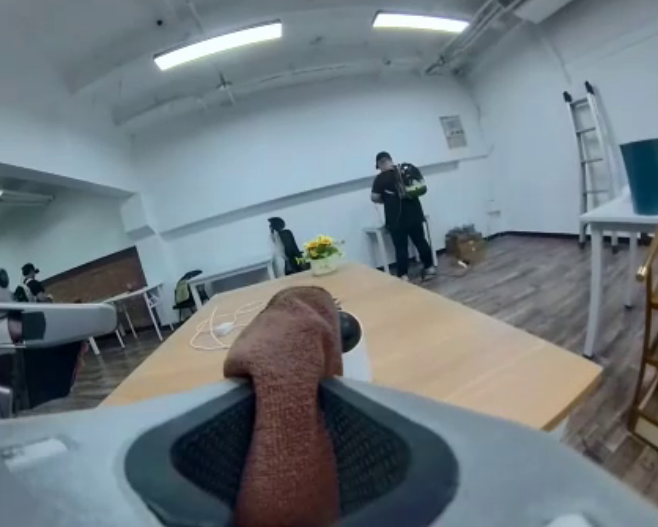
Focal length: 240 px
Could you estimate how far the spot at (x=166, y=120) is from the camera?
Around 265.7 cm.
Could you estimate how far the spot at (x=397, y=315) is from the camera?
Around 52.4 cm.
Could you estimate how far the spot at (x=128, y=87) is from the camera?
Around 183.9 cm.
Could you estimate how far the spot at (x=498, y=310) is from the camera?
Around 171.0 cm.
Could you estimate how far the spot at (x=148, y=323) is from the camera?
Around 305.9 cm.
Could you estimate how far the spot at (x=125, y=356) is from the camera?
Around 228.5 cm.
